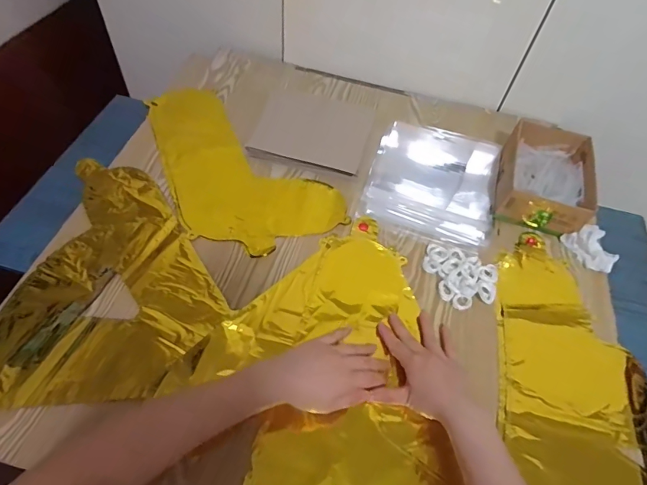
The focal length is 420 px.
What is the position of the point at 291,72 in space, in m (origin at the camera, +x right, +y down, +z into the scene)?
(-0.067, -0.353, 0.867)

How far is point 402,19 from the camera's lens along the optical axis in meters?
0.771

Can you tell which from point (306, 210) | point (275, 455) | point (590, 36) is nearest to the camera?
point (275, 455)

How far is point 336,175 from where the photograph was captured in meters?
0.708

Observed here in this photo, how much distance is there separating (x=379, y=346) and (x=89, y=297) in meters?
0.385

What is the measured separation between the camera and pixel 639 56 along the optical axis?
73.5 cm

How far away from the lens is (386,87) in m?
0.871

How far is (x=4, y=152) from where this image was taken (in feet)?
3.201

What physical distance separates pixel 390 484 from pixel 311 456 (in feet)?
0.296

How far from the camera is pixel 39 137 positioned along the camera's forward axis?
103.8 cm

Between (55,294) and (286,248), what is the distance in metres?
0.310

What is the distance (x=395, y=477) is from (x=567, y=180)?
1.783 feet

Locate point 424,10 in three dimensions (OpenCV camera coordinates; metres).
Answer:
(0.180, -0.416, 0.754)

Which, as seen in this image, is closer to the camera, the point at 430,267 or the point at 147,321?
the point at 147,321

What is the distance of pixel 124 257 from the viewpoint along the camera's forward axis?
57.9cm

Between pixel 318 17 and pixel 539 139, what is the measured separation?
1.521 ft

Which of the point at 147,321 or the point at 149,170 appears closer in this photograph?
the point at 147,321

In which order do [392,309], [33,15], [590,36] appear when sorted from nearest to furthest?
[392,309] → [590,36] → [33,15]

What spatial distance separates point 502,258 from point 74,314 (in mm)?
611

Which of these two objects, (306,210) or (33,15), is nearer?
(306,210)

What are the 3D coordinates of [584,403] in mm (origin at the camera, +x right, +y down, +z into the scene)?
(322, 198, 524)

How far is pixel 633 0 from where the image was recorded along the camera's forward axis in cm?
69.4

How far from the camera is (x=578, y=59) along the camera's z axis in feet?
2.541
